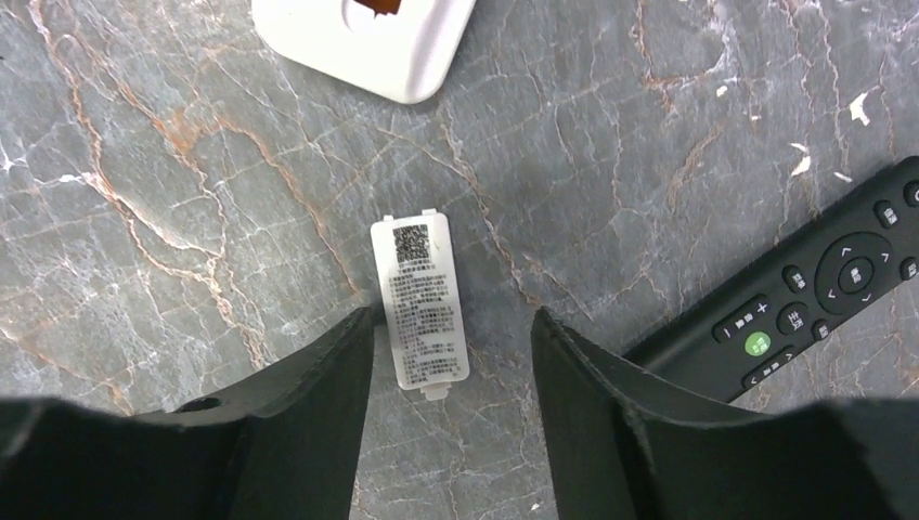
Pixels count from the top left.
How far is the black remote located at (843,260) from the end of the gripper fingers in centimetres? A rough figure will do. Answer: 13 cm
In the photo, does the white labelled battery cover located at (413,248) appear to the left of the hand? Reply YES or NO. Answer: YES
